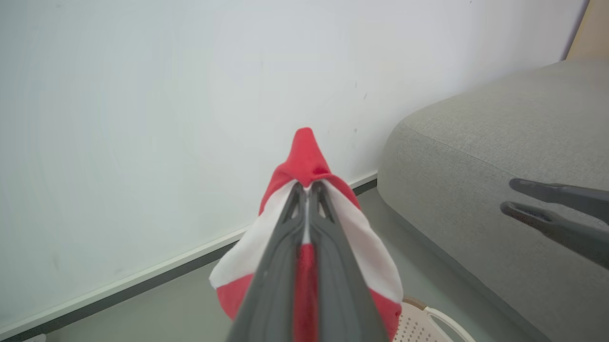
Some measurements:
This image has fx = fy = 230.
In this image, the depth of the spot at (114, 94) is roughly 0.379 meters.
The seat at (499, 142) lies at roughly 0.406 meters from the camera.
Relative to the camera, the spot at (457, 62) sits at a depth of 0.726 meters.
